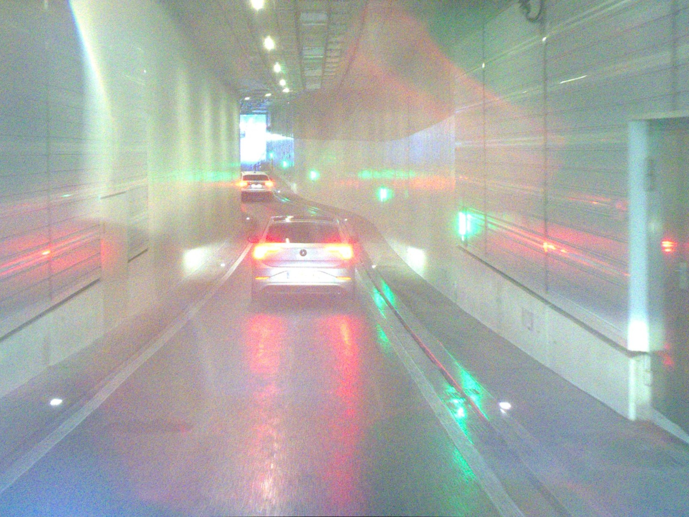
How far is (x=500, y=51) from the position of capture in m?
18.8

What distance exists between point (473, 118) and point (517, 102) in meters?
5.34

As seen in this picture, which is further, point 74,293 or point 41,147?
point 74,293

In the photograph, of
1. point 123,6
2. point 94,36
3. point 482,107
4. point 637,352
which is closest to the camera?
point 637,352

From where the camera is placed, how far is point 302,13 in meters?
23.8

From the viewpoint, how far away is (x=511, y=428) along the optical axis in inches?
433

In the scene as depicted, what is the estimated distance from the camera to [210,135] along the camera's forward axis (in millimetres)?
33629

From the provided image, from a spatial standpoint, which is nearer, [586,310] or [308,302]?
[586,310]

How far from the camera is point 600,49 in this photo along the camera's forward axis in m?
12.1

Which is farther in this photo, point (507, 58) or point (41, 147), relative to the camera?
point (507, 58)

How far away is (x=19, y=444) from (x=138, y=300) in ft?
34.5

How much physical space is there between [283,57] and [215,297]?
377 inches

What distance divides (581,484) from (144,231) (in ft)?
43.5

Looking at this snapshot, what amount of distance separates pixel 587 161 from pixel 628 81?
2.05m

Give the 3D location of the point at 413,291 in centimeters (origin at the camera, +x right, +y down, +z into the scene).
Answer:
(129, 62, 2739)

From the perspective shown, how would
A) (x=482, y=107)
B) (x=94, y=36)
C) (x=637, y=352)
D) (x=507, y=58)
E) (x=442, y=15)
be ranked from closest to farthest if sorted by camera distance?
(x=637, y=352), (x=94, y=36), (x=507, y=58), (x=482, y=107), (x=442, y=15)

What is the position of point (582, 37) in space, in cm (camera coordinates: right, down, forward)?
(209, -192, 1295)

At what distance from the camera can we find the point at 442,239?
28.8 metres

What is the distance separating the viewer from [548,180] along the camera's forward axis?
1502 cm

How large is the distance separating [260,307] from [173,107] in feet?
14.9

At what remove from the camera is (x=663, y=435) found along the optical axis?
411 inches

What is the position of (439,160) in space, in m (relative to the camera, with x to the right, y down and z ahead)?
(1.83, -1.87, 28.52)

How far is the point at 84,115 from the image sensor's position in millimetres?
15744
